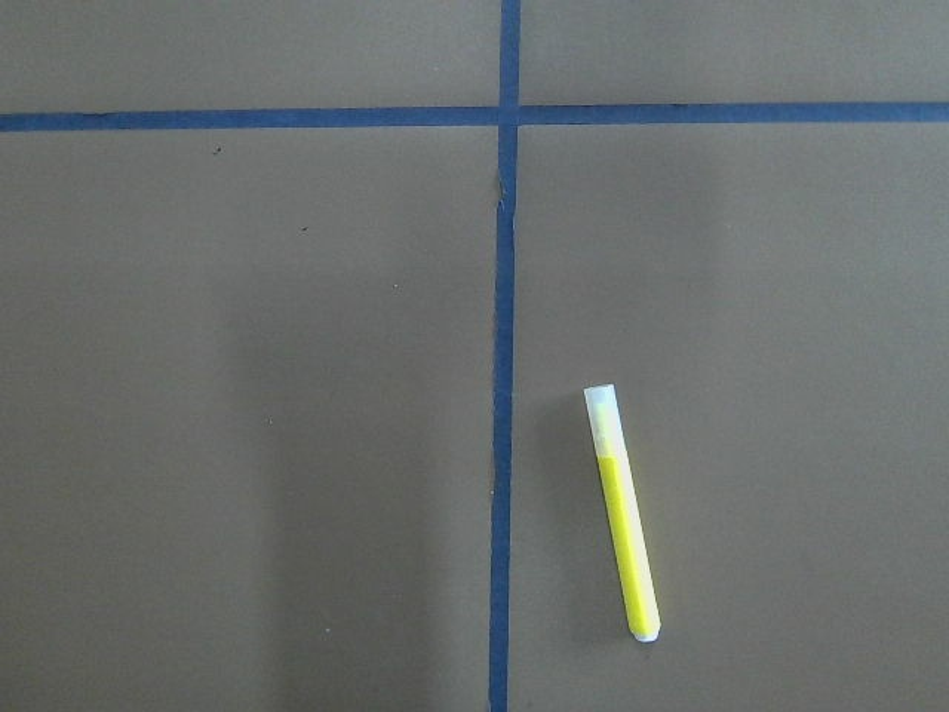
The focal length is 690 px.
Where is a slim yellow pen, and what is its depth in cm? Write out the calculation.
Position in the image: (601, 396)
Opposite edges: (598, 386), (647, 640)
Size in pixels = sqrt((647 - 598)**2 + (640 - 386)**2) = 259 px
Actual size ~ 13.0 cm
Distance = focal length * actual size / size in pixels = 690 * 13.0 / 259 = 34.6 cm
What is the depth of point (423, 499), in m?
0.367
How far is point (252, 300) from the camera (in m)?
0.374
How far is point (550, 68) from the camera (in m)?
0.362
